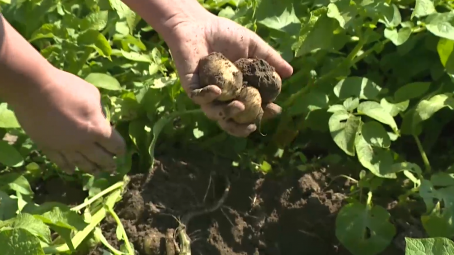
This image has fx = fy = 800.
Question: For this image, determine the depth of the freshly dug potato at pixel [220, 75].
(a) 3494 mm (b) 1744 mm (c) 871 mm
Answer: (c) 871 mm

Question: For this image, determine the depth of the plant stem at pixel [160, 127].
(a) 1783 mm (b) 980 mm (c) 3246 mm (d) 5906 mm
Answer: (b) 980 mm

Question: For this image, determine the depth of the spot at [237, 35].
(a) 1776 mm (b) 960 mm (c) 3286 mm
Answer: (b) 960 mm

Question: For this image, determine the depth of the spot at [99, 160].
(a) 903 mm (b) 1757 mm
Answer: (a) 903 mm

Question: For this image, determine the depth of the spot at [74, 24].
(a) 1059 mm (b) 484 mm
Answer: (a) 1059 mm

